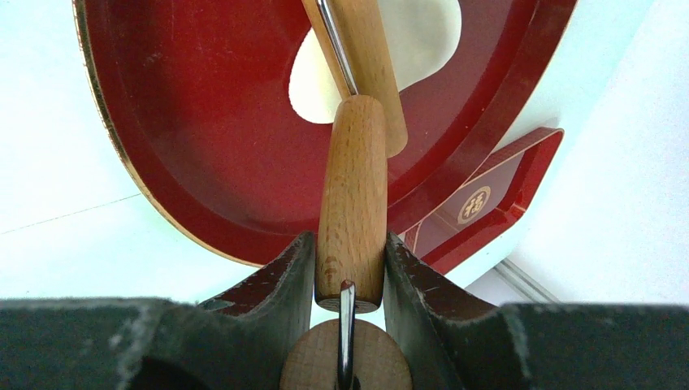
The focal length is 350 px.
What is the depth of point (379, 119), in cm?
15.8
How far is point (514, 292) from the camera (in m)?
0.693
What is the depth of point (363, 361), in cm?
8.4
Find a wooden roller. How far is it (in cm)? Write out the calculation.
Pixel: (353, 227)
Edges: (322, 201), (386, 205)
Apparent size = √((386 - 322)² + (205 - 201)²) = 64 px
True size ≈ 2.4 cm
Depth = focal length · true size / apparent size = 350 · 2.4 / 64 = 13.1 cm
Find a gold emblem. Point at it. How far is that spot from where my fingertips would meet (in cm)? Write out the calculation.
Where the fingertips would meet: at (346, 236), depth ≈ 14.9 cm
Gold emblem: at (477, 201), depth ≈ 41.8 cm
Forward = object depth - fingertip depth = 41.8 - 14.9 = 26.9 cm
Right of the fingertips ≈ 15.6 cm
Down from the fingertips ≈ -1.2 cm
Straight-line distance = √(forward² + right² + down²) = √(26.9² + 15.6² + (-1.2)²) = 31.1 cm
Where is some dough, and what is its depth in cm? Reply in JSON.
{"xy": [422, 22], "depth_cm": 18.1}
